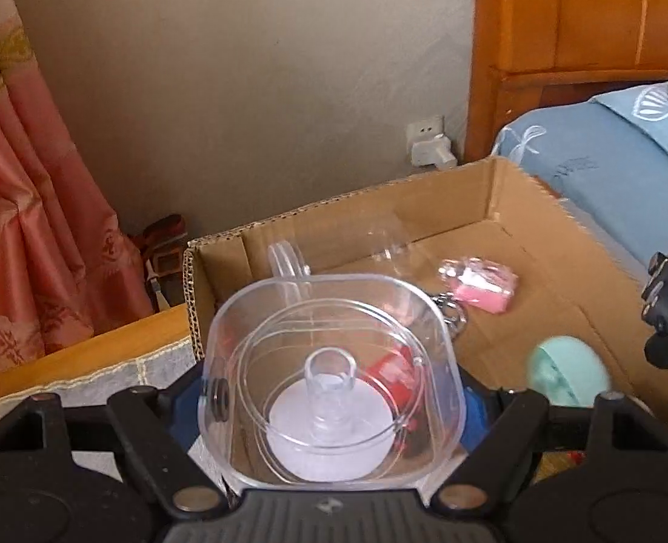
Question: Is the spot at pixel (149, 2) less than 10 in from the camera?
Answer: no

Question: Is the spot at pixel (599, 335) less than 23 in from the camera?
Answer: yes

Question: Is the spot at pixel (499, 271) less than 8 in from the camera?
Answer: no

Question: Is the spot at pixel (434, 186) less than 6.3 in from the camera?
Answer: no

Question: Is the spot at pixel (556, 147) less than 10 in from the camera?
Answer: no

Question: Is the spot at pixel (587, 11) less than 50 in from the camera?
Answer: yes

